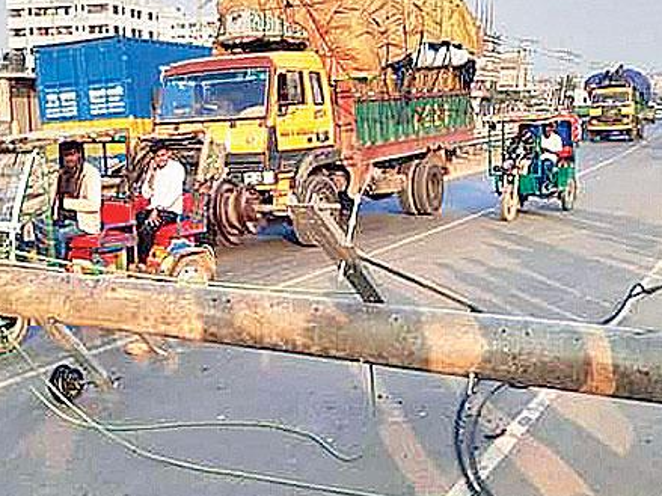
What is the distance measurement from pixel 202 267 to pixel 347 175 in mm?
6368

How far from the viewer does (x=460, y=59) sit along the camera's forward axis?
18724 millimetres

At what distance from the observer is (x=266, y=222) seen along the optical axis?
13401 mm

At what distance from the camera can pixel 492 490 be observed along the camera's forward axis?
4.76 m

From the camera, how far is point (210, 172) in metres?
10.9

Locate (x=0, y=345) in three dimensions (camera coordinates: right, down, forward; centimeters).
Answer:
(-259, 77, 728)

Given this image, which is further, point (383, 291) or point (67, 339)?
point (383, 291)

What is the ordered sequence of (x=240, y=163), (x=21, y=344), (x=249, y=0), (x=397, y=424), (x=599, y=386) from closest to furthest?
(x=599, y=386) → (x=397, y=424) → (x=21, y=344) → (x=240, y=163) → (x=249, y=0)

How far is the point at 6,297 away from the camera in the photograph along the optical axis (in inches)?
182

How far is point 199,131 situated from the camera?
11.6 metres

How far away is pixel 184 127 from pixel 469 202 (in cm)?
864

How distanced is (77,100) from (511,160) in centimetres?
1087

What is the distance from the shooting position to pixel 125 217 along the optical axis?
8.40m

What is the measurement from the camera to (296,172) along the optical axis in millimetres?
12964

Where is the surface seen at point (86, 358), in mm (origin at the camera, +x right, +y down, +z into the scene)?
(-1668, 751, 6346)

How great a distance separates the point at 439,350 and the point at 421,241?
1036 cm

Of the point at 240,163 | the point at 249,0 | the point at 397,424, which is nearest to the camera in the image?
the point at 397,424

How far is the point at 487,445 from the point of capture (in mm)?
5406

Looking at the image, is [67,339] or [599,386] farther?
[67,339]

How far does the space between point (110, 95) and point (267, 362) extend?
15717 mm

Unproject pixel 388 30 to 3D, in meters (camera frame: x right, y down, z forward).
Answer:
(0.93, -3.55, 15.30)

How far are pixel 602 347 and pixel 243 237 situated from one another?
10.2m
